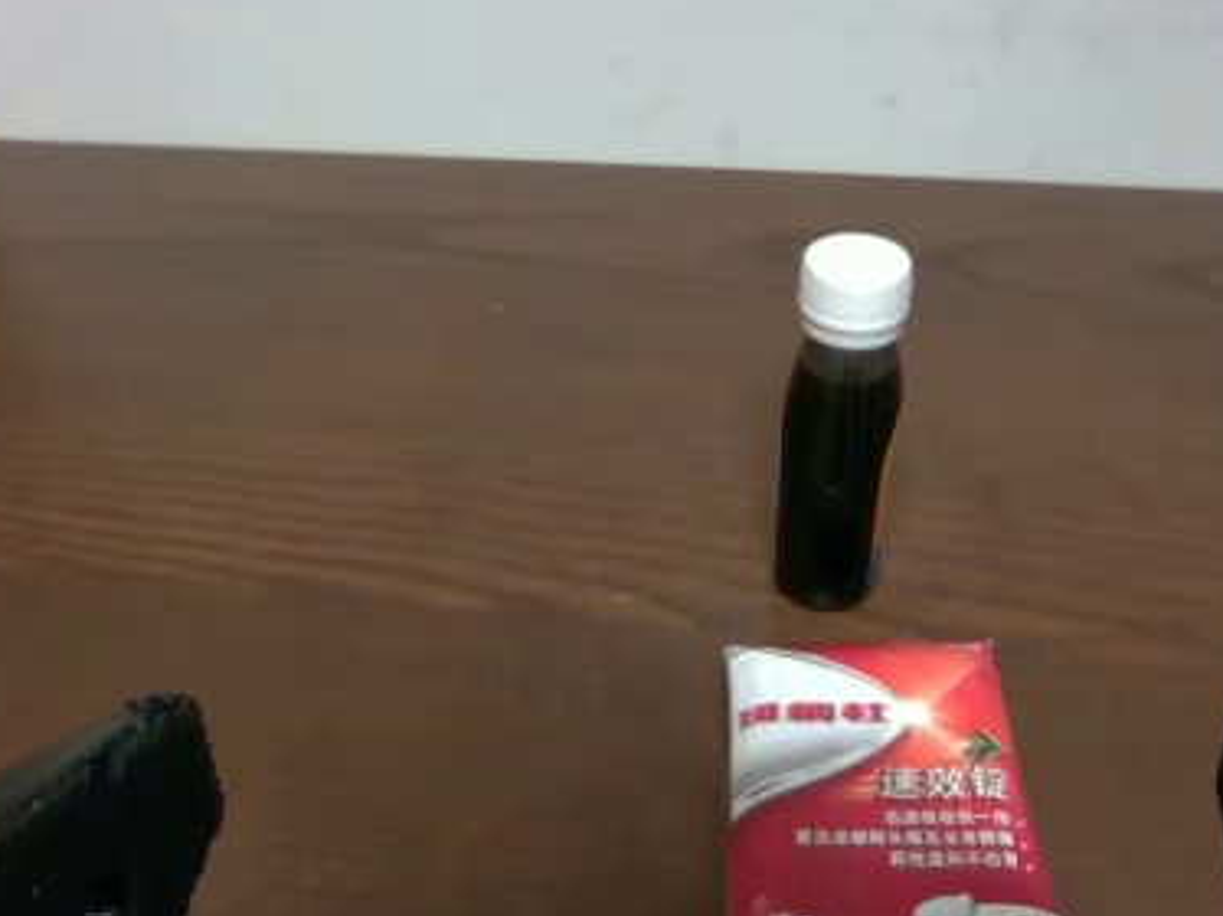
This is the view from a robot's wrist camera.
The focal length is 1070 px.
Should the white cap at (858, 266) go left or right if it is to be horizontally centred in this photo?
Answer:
left
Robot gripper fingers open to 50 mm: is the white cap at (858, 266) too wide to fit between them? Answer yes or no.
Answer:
no
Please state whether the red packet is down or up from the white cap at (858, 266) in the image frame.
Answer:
down
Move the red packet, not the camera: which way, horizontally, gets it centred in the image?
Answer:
left
